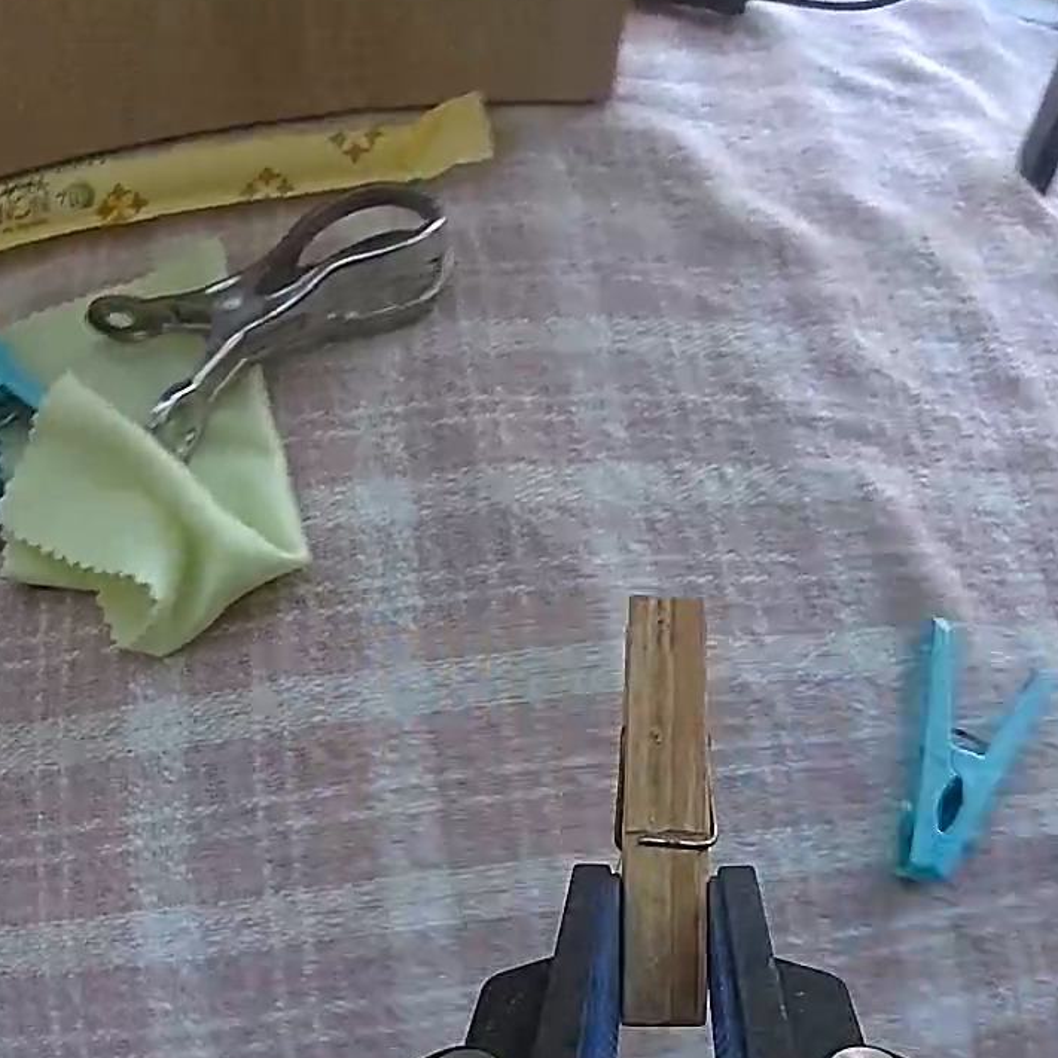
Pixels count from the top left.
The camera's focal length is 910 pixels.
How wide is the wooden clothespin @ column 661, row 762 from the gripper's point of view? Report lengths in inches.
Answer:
0.5
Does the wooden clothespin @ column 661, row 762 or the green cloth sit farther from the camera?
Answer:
green cloth
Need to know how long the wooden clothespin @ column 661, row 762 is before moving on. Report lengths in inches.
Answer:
2.3
